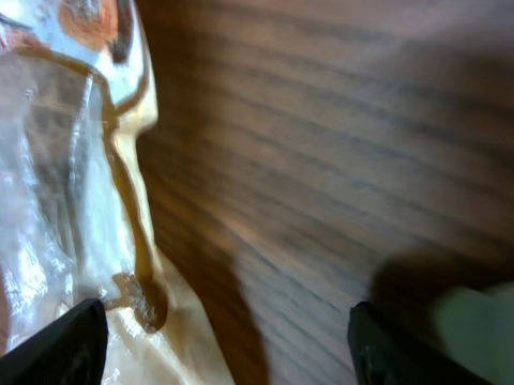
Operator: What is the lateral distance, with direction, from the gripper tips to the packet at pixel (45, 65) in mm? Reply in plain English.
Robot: It's 66 millimetres to the left.
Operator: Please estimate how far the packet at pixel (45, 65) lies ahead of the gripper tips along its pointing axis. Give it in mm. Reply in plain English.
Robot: About 53 millimetres.
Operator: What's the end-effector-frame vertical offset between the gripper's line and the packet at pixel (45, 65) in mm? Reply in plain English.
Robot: Move 61 millimetres up.
